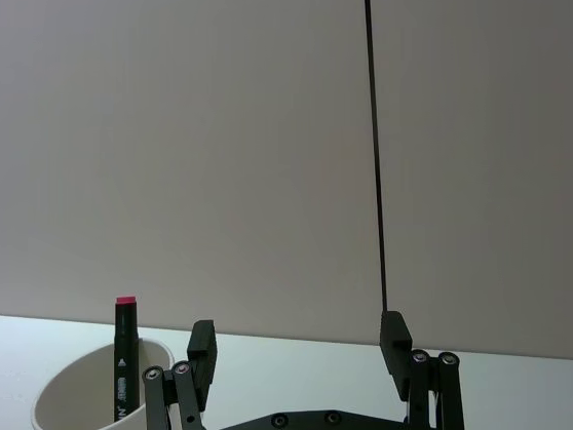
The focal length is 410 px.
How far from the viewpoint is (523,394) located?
0.35 meters

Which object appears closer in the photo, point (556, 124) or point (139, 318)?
point (556, 124)

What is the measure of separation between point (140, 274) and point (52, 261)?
13.7 centimetres

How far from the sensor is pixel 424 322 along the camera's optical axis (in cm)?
40.9

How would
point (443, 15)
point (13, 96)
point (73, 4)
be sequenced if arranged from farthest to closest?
point (13, 96)
point (73, 4)
point (443, 15)

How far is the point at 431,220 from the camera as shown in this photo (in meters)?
0.36

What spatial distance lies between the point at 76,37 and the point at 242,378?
0.39 metres

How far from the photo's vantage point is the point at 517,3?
0.926 ft

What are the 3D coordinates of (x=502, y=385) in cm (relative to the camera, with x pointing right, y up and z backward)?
(19.6, -15.5, -36.5)

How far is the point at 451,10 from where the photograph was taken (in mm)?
296

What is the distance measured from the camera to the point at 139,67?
0.39 m

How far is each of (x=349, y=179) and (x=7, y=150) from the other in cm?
41.4

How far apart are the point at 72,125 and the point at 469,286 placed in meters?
0.45

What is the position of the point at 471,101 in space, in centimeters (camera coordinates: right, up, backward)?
(14.7, 9.0, -31.6)

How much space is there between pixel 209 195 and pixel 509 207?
0.28 meters

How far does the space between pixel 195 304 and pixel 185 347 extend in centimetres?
5.4

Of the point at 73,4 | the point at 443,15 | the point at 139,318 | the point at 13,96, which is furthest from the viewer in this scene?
the point at 139,318

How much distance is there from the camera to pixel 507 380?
1.213 ft

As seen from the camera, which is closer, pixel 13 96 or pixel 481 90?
pixel 481 90

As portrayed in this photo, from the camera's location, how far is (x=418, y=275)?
390 mm

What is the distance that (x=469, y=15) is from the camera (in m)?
0.29

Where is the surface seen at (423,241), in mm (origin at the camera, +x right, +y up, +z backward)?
(127, -25, -375)

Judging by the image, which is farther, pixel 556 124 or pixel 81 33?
pixel 81 33
